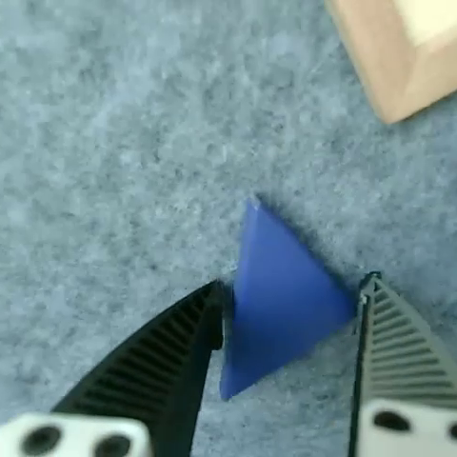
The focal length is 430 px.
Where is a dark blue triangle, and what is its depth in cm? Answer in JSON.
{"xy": [290, 305], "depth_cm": 11.6}
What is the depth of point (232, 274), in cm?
11.6
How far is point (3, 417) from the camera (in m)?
0.14
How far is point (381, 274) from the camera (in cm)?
12.0
